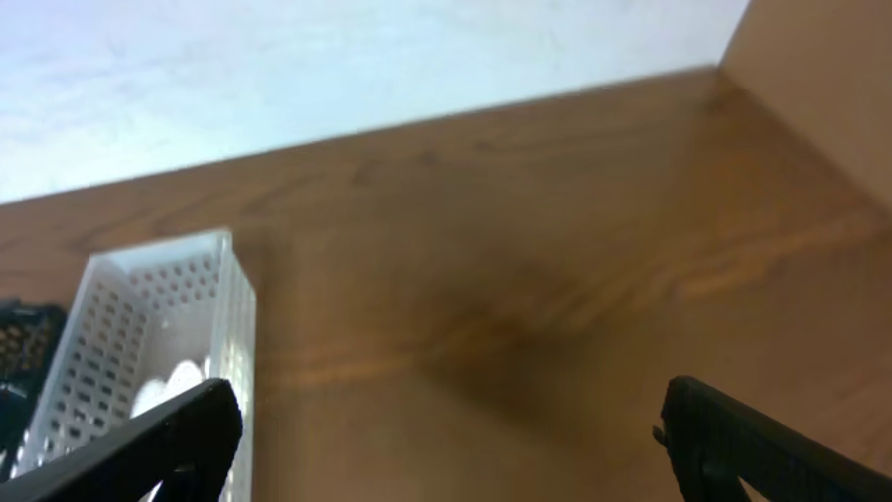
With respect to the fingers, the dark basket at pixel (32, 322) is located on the left.
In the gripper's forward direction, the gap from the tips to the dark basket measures 23.4 centimeters.
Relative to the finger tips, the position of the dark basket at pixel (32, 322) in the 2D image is higher.
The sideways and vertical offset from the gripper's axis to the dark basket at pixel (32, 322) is 33.7 centimeters left and 13.6 centimeters down.
